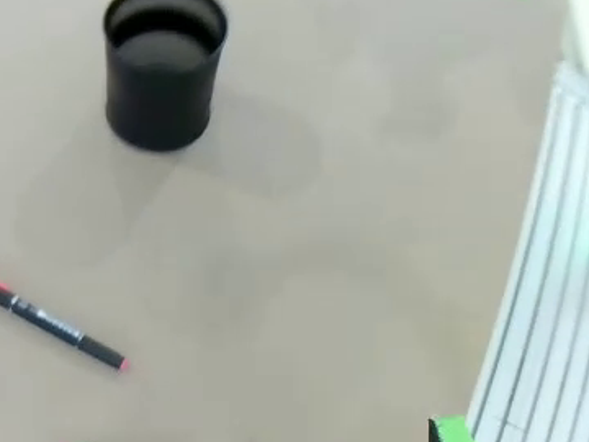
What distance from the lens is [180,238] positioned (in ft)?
1.380

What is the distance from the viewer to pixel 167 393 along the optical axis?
0.374m

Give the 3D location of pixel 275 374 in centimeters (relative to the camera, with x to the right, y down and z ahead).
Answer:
(-1.2, 10.5, 39.8)

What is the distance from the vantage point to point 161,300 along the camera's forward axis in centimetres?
39.9

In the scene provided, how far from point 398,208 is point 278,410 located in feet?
0.616

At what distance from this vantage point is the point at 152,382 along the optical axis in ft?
1.231

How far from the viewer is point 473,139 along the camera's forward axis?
0.524 metres

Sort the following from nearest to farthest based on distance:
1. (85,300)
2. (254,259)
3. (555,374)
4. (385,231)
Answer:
1. (85,300)
2. (254,259)
3. (385,231)
4. (555,374)

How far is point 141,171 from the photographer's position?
43.4 cm

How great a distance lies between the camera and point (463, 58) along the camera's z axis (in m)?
0.565

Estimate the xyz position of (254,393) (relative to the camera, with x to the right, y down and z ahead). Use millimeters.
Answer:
(-27, 116, 388)

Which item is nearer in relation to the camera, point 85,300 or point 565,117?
point 85,300

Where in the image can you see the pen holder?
(166,61)

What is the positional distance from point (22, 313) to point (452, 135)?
384 mm

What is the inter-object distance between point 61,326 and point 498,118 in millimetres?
425

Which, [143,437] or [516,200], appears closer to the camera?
[143,437]

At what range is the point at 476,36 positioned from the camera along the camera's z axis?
583 millimetres

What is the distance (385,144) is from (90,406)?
0.312 meters
